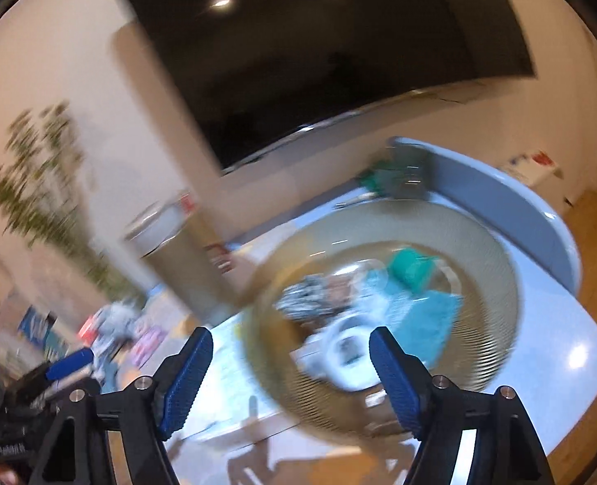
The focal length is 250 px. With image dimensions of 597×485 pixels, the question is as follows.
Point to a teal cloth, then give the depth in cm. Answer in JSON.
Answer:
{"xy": [429, 322], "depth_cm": 22.0}

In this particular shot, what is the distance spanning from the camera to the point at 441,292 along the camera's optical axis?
23.8 centimetres

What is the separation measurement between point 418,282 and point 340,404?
15.3cm

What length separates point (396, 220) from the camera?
12.36 inches

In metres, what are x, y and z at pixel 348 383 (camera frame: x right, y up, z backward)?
(0.044, -0.120, -0.191)

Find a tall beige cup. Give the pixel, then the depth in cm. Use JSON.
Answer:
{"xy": [176, 252], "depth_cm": 23.0}

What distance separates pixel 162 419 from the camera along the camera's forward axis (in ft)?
0.173

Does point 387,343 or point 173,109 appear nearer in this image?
point 387,343

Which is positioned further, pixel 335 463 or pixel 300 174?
pixel 300 174

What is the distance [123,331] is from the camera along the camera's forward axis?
0.364m

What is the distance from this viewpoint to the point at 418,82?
0.372m

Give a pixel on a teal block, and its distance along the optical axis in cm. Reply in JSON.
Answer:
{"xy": [409, 269], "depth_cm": 26.3}

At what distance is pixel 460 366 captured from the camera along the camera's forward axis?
0.174 m

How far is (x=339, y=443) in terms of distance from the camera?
6.52 inches

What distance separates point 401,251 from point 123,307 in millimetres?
500

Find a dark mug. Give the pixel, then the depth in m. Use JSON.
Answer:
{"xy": [405, 174], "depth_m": 0.344}

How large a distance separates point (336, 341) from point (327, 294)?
0.051m

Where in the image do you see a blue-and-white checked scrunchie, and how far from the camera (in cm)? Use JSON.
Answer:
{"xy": [306, 297], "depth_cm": 25.5}

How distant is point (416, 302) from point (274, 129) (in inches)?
12.62

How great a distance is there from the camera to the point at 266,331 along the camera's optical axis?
0.812 feet

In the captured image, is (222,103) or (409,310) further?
(222,103)

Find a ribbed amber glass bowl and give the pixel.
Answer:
(503, 269)

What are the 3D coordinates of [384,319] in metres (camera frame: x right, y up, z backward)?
(0.090, -0.078, -0.243)
